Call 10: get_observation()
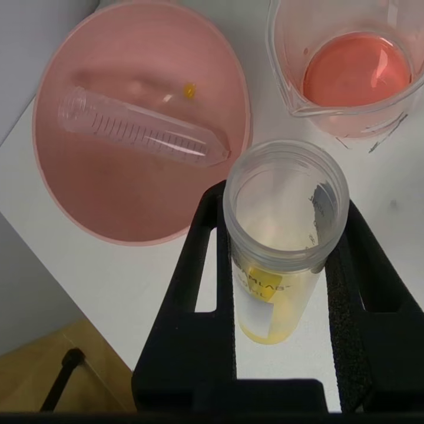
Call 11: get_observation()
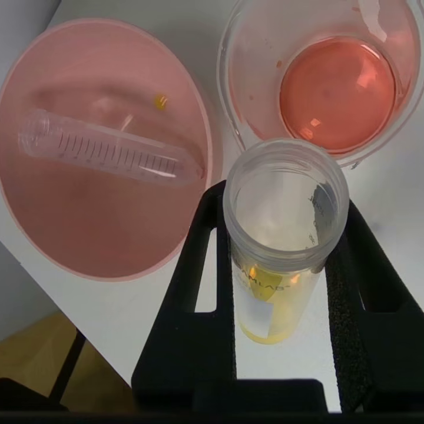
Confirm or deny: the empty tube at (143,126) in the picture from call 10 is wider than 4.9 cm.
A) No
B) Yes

A

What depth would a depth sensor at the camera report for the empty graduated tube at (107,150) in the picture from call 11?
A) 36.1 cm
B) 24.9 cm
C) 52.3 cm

B

